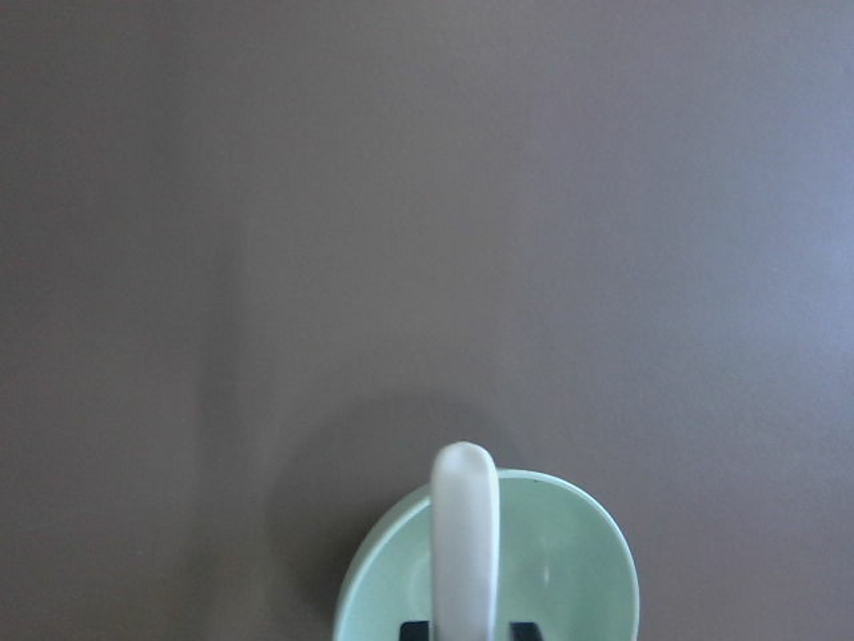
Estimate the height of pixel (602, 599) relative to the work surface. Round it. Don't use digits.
Three centimetres.
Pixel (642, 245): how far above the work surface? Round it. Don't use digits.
Zero centimetres.
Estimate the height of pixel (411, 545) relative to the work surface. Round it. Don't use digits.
Two centimetres.
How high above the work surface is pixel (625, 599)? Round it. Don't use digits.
Four centimetres.
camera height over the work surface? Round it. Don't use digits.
Twenty-eight centimetres.
